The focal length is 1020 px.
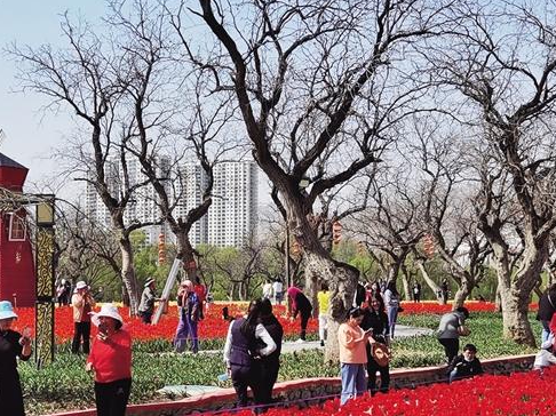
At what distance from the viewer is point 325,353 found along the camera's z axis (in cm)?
1806

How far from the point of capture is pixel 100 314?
1001 cm

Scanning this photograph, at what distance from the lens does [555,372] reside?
14198 millimetres

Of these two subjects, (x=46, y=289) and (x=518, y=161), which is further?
(x=518, y=161)

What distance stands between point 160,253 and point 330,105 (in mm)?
46470

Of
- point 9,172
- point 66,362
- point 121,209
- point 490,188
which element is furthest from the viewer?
point 9,172

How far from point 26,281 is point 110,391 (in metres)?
33.6

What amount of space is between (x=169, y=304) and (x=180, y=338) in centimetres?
2700

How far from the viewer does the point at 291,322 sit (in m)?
29.1

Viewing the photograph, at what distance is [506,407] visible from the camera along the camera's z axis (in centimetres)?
1061

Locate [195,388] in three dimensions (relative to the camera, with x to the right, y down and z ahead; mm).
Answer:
(-1186, 2583, 14497)

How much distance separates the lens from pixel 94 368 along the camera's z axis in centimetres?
1008

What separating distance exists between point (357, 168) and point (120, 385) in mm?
9484

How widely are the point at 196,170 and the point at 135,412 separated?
31.0 m

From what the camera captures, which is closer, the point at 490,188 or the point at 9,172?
the point at 490,188

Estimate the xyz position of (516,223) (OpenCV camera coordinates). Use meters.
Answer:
(8.30, 0.55, 36.20)

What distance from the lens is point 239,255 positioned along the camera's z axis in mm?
75327

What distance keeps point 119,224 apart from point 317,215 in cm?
958

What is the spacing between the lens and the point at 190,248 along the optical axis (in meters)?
33.1

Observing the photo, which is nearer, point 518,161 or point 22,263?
point 518,161

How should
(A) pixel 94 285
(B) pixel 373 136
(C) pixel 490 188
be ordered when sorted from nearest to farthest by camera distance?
(B) pixel 373 136 < (C) pixel 490 188 < (A) pixel 94 285

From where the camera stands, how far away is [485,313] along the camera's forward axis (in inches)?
1585

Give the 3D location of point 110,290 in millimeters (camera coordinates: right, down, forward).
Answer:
(-11110, 5493, 67011)
